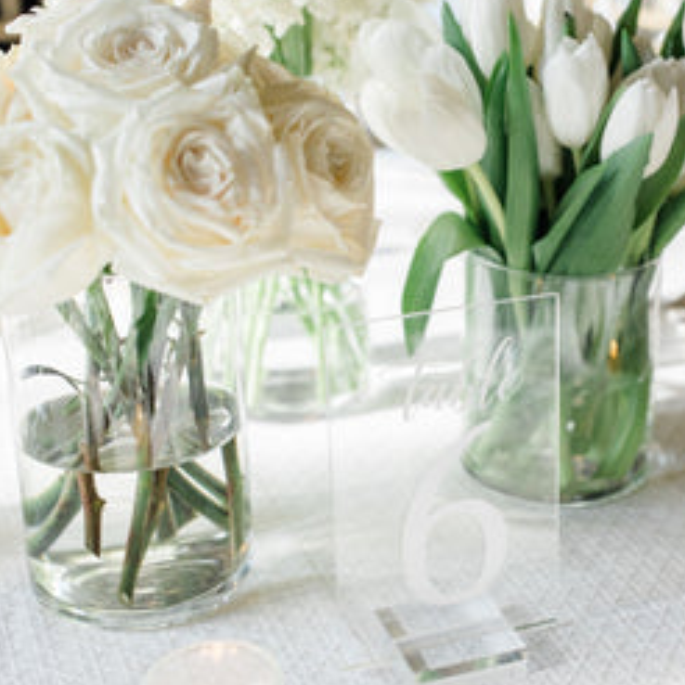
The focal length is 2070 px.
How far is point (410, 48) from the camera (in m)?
0.974
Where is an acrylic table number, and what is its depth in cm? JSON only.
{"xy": [435, 508], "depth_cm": 94.7}
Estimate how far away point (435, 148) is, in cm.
97.3
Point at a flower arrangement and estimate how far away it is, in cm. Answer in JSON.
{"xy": [552, 207], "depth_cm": 105.5}
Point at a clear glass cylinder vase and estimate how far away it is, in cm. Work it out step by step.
Pixel: (126, 458)
Edge pixels: (101, 277), (154, 625)
Size in the image = sqrt((154 - 101)**2 + (625 - 277)**2) = 352 px
Actual size ~ 16.2 cm
Distance = focal length * actual size / size in the image = 2070 * 16.2 / 352 = 95.3 cm
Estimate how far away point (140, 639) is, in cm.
95.5
